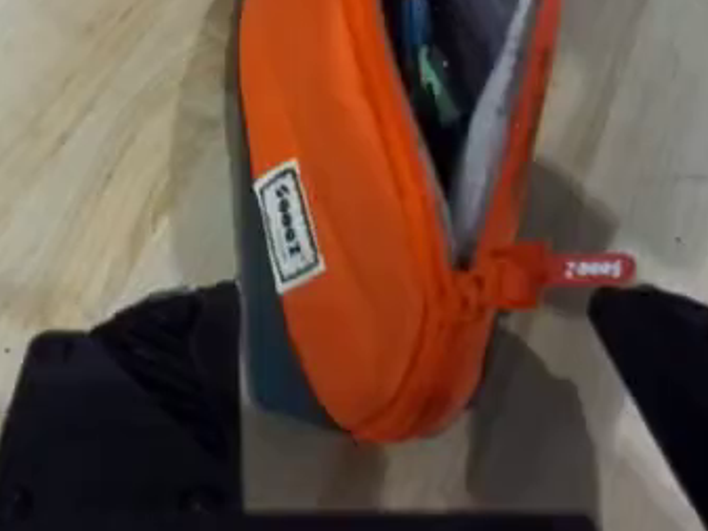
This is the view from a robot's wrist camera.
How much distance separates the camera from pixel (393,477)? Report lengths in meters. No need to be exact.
Roughly 0.26 m.

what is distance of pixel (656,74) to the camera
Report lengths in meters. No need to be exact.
Roughly 0.36 m.

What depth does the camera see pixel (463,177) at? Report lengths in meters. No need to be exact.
Roughly 0.21 m.

